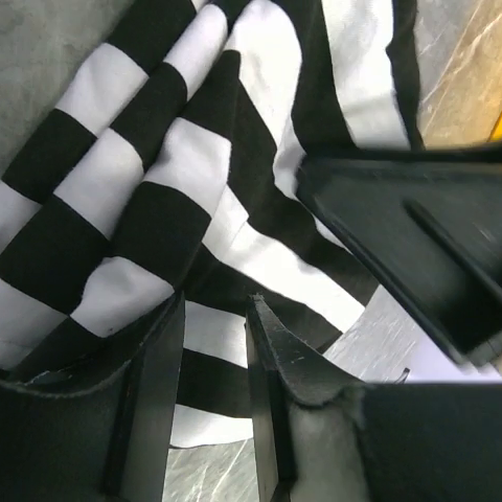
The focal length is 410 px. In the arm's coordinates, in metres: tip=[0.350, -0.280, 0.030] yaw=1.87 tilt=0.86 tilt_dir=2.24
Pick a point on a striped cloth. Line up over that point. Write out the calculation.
Striped cloth: at (151, 188)
Spot straight below the gripper: (213, 302)
Gap right in the image ~ -0.024 m
Gap up in the image ~ 0.054 m
Image right, in the arm's axes = (cos(yaw), sin(yaw)) = (cos(1.87), sin(1.87)) = (-0.295, 0.956)
Image up, in the arm's axes = (-sin(yaw), cos(yaw)) = (-0.956, -0.295)
Move = gap right * image right + gap up * image up = -0.024 * (-0.295, 0.956) + 0.054 * (-0.956, -0.295) = (-0.045, -0.039) m
Target = tip + move = (0.350, -0.280) + (-0.045, -0.039) = (0.305, -0.319) m
Length of the move = sqrt((-0.045)**2 + (-0.039)**2) = 0.060 m
Lined up before the move (within 0.02 m)? 0.060 >= 0.02, so no
